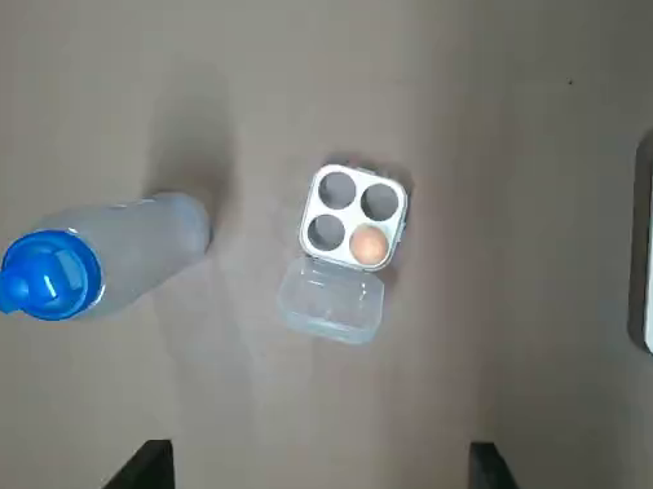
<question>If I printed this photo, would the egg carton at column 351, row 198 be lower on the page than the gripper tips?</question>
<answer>No.</answer>
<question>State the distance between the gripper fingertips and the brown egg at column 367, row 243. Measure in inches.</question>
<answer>Looks like 15.1 inches.</answer>
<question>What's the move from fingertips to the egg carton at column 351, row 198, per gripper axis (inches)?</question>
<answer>It's 0.0 inches to the right, 3.8 inches up and 16.1 inches forward.</answer>
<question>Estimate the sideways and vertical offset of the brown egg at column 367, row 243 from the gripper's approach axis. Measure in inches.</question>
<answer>The sideways and vertical offset from the gripper's axis to the brown egg at column 367, row 243 is 0.7 inches to the right and 1.9 inches up.</answer>
